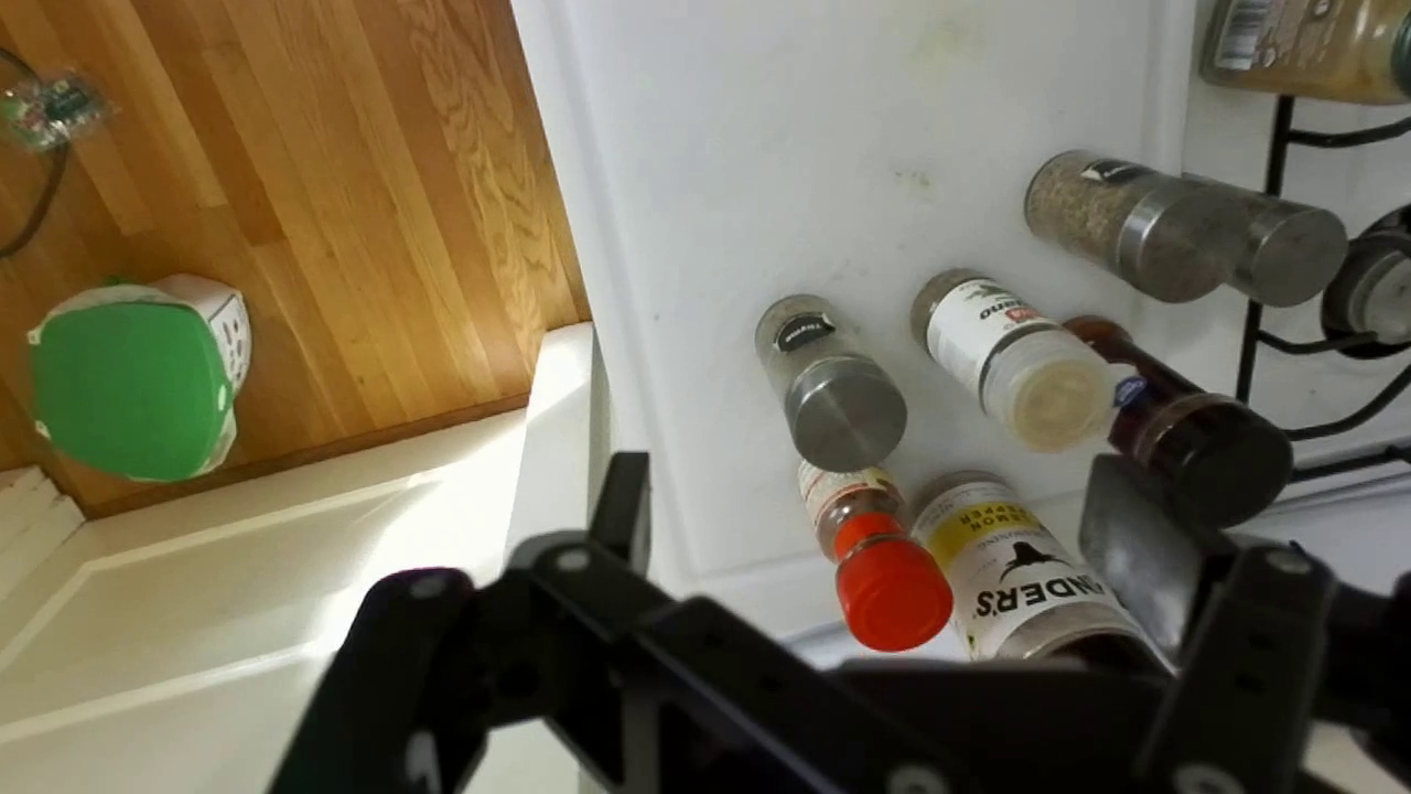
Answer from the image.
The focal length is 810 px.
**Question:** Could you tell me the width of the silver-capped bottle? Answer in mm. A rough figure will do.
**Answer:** 39 mm

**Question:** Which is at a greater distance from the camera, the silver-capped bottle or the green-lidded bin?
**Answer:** the green-lidded bin

